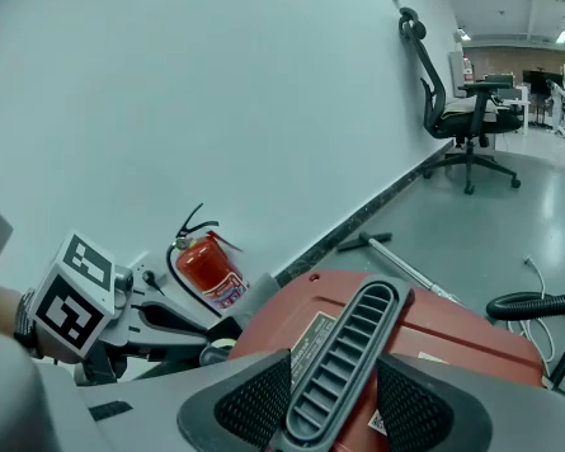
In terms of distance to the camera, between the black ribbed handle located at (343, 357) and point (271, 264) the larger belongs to point (271, 264).
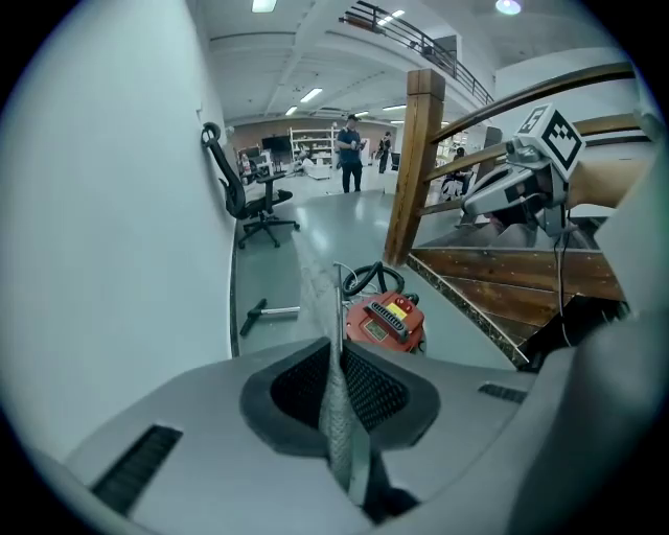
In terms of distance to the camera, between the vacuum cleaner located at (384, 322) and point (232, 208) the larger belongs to point (232, 208).
